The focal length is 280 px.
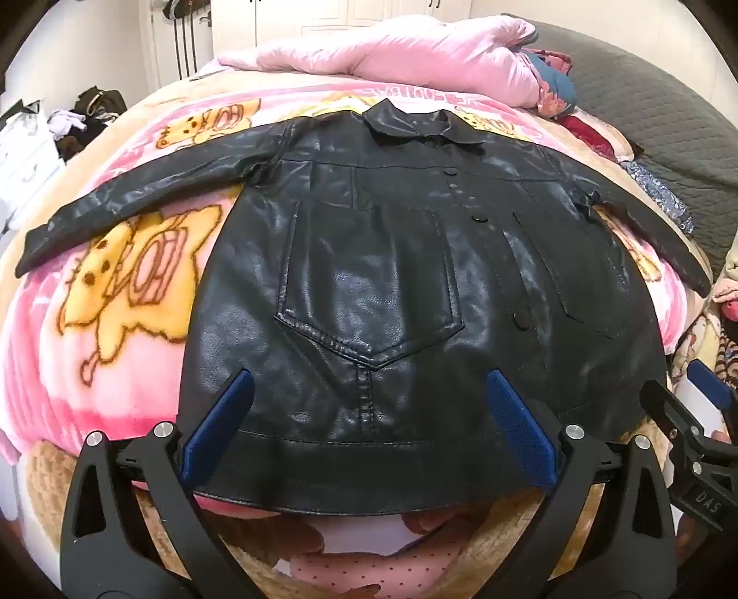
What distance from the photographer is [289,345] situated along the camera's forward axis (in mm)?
167

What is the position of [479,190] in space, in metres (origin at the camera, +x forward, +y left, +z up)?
(0.306, -0.131, 0.123)

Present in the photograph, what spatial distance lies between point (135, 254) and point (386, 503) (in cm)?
29.9

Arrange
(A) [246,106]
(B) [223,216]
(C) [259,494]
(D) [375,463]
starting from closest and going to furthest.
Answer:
(C) [259,494], (D) [375,463], (B) [223,216], (A) [246,106]

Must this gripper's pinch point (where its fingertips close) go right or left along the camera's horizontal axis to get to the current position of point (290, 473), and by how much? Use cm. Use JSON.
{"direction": "left", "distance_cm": 4.1}

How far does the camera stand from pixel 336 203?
0.872ft

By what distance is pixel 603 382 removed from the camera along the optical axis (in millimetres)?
170

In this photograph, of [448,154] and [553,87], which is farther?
[553,87]

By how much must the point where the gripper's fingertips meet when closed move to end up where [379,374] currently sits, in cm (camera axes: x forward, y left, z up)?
(3.2, -0.6, -1.3)

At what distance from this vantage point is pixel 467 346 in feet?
0.587

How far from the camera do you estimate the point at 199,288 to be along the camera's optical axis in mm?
176

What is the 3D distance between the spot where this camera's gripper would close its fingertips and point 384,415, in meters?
0.040

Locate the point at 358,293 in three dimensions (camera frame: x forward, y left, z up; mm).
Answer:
(194, 7, 0)

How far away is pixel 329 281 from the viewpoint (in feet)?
0.647

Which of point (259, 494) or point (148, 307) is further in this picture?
point (148, 307)

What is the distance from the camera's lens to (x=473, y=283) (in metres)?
0.207

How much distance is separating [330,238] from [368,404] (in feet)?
0.429

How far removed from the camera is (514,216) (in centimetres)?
26.9

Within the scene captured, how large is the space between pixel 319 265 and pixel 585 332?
0.748ft

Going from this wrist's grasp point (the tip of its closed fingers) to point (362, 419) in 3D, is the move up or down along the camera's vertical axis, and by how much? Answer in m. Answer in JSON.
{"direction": "down", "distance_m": 0.035}

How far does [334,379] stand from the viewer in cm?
15.9

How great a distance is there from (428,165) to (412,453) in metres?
0.327

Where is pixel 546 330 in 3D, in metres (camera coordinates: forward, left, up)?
(0.188, -0.138, -0.028)

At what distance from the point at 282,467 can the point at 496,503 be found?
12.7 centimetres

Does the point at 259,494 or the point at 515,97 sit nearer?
the point at 259,494

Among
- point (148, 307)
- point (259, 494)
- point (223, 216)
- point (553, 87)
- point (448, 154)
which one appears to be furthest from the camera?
point (553, 87)

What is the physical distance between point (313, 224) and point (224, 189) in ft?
0.459
